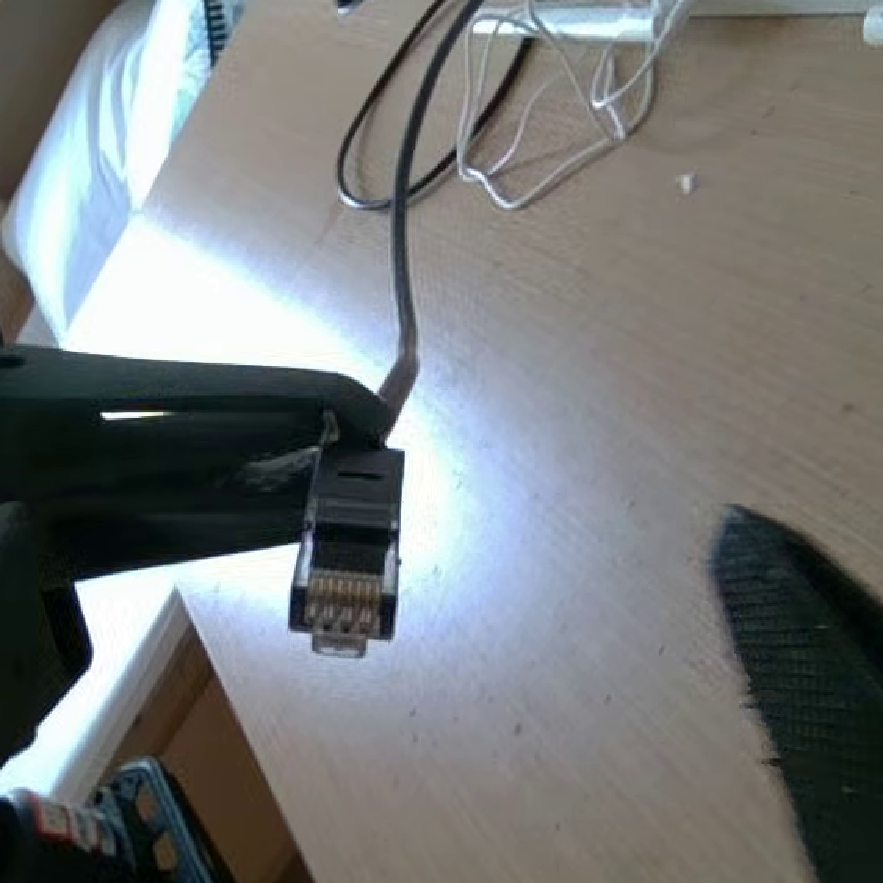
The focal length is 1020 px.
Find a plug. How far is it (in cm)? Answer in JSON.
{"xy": [346, 565], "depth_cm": 12.1}
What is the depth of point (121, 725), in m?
1.381
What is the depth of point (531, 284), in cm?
50.5
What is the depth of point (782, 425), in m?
0.360
